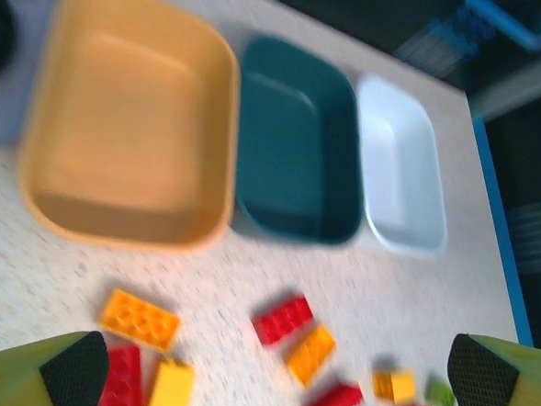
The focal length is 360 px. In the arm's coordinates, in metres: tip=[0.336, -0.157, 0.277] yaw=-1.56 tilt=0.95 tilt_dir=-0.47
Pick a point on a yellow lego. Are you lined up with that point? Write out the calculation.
Yellow lego: at (130, 317)
Spot straight below the gripper: (110, 343)
Gap right in the image ≈ 0.009 m
Gap up in the image ≈ 0.021 m
Image right, in the arm's axes = (cos(yaw), sin(yaw)) = (cos(-1.56), sin(-1.56)) = (0.011, -1.000)
Image up, in the arm's axes = (-sin(yaw), cos(yaw)) = (1.000, 0.011)
Move = gap right * image right + gap up * image up = 0.009 * (0.011, -1.000) + 0.021 * (1.000, 0.011) = (0.021, -0.009) m
Goal = tip + move = (0.336, -0.157) + (0.021, -0.009) = (0.357, -0.166) m
Distance to move = sqrt(0.021^2 + (-0.009)^2) = 0.023 m
Lined up (within 0.02 m)? 0.023 >= 0.02, so no
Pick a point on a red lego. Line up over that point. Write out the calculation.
Red lego: at (339, 401)
Spot straight below the gripper: (110, 343)
Gap right in the image ≈ 0.227 m
Gap up in the image ≈ -0.056 m
Image right, in the arm's axes = (cos(yaw), sin(yaw)) = (cos(-1.56), sin(-1.56)) = (0.011, -1.000)
Image up, in the arm's axes = (-sin(yaw), cos(yaw)) = (1.000, 0.011)
Move = gap right * image right + gap up * image up = 0.227 * (0.011, -1.000) + (-0.056) * (1.000, 0.011) = (-0.054, -0.228) m
Goal = tip + move = (0.336, -0.157) + (-0.054, -0.228) = (0.282, -0.385) m
Distance to move = sqrt((-0.054)^2 + (-0.228)^2) = 0.234 m
Lined up already (within 0.02 m)? 0.234 >= 0.02, so no
